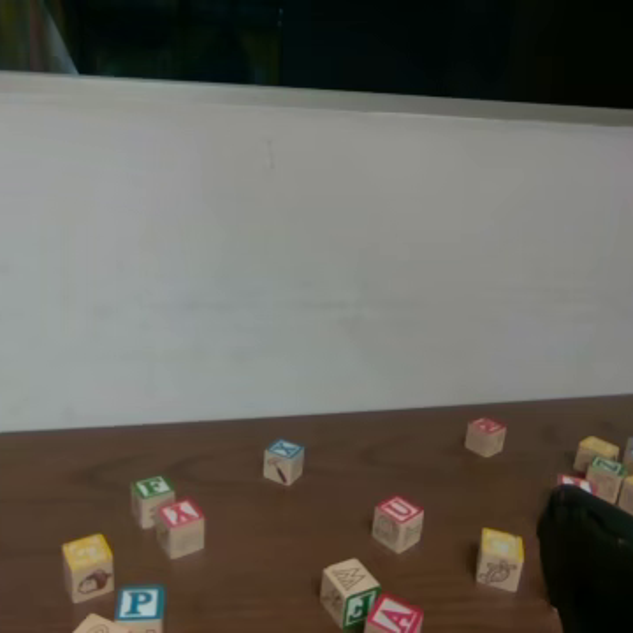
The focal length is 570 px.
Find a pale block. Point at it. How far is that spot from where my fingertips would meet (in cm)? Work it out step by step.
Where the fingertips would meet: pixel (253, 519), depth ≈ 9.5 cm
Pale block: pixel (178, 516), depth ≈ 46.0 cm
Forward = object depth - fingertip depth = 46.0 - 9.5 = 36.5 cm
Right of the fingertips ≈ -6.4 cm
Down from the fingertips ≈ 12.7 cm
Straight-line distance = sqrt(forward^2 + right^2 + down^2) = sqrt(36.5^2 + (-6.4)^2 + 12.7^2) = 39.2 cm
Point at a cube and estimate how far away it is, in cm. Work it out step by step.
Pixel: (88, 556)
Edges: (85, 536), (92, 597)
Apparent size = sqrt((92 - 85)^2 + (597 - 536)^2) = 61 px
Real size ≈ 4.2 cm
Depth = focal length * real size / apparent size = 570 * 4.2 / 61 = 39.2 cm
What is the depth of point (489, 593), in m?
0.433
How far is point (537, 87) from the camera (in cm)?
70.0
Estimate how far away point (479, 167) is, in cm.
66.1
